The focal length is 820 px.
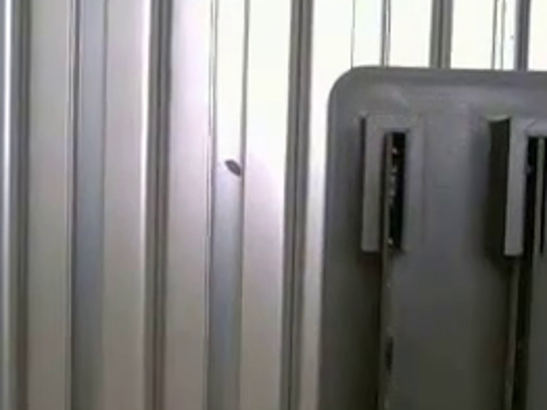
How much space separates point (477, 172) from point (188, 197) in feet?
0.272

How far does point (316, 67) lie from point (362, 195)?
4.0 cm

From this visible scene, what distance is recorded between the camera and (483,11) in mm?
236

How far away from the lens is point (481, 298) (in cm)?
22.8

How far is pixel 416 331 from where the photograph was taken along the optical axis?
9.04 inches

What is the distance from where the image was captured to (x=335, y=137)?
0.233 metres

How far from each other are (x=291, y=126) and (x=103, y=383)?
0.308 feet

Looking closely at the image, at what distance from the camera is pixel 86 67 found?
0.807 ft

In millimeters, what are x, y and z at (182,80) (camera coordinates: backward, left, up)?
(-243, 26, 36)

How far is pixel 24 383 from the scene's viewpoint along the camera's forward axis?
24.5cm

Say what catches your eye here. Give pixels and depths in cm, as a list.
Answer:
- flat grey plastic tray (452, 319): 22.9 cm
- ram (383, 362): 22.5 cm

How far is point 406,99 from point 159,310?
0.094 m

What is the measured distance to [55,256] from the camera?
24.4cm

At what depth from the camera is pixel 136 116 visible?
0.797 feet

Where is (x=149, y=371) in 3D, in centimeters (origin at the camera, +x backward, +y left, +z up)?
(-24.3, 3.6, -4.9)
